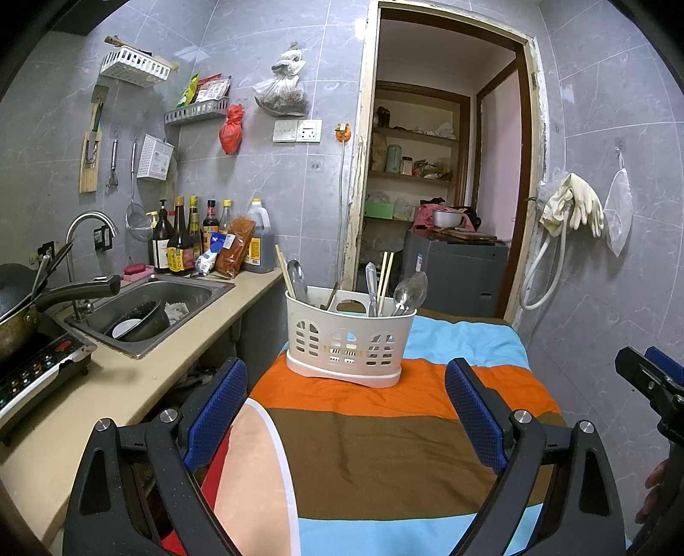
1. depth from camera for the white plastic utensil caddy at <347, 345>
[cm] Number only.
36.1
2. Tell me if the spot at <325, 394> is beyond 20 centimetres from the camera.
Yes.
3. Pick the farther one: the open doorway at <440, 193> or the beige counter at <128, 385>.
open doorway
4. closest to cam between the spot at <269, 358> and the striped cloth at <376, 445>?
striped cloth at <376, 445>
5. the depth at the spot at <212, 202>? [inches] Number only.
33.3
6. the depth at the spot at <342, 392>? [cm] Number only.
36.5
